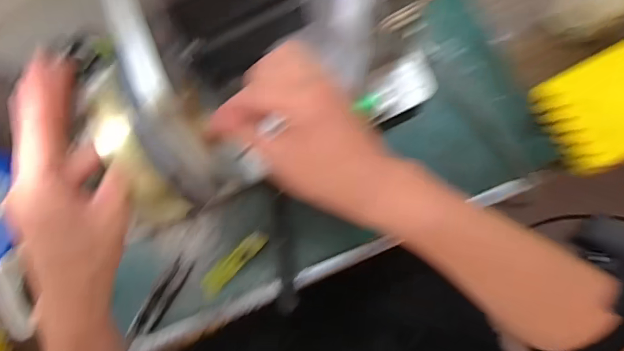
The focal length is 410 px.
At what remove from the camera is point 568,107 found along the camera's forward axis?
351mm

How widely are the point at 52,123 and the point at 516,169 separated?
398mm

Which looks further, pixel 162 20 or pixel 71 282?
pixel 162 20

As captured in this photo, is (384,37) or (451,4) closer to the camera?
(384,37)

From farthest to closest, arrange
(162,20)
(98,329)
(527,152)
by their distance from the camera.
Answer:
(527,152) > (162,20) > (98,329)

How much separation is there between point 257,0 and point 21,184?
0.719 ft

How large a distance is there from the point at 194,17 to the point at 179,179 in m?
0.147

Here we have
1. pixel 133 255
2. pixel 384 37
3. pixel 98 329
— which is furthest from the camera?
pixel 133 255

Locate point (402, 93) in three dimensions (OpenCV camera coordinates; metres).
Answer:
(0.088, -0.081, 0.415)

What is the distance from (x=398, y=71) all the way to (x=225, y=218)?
9.21 inches

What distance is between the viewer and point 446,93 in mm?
438

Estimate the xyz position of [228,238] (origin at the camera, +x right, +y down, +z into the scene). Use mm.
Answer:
(-91, 68, 432)

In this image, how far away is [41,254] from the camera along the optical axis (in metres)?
0.246

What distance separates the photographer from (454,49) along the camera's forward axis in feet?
1.405

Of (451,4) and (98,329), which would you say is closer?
(98,329)

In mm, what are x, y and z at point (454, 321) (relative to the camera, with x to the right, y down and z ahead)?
(173, 180, 509)

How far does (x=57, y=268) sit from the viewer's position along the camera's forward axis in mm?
251

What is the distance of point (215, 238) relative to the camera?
433mm

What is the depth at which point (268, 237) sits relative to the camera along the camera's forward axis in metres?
0.425

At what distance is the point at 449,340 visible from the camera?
507mm

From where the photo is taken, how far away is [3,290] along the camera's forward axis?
1.356 ft

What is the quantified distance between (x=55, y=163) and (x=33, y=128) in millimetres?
24

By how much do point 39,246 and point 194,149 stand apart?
114 millimetres
